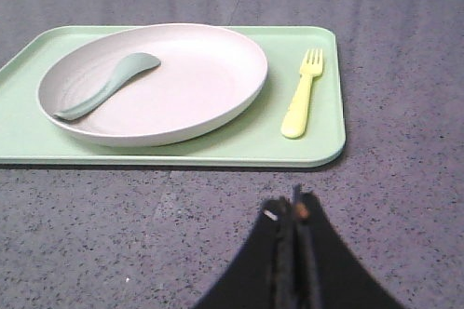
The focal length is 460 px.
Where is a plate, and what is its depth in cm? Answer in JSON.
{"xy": [209, 76], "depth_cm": 51.0}
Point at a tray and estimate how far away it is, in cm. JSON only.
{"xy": [20, 136], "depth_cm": 42.9}
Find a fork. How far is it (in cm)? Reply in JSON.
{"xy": [294, 123], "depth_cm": 43.0}
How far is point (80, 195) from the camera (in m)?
0.365
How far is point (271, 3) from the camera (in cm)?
69.2
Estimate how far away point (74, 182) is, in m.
0.377
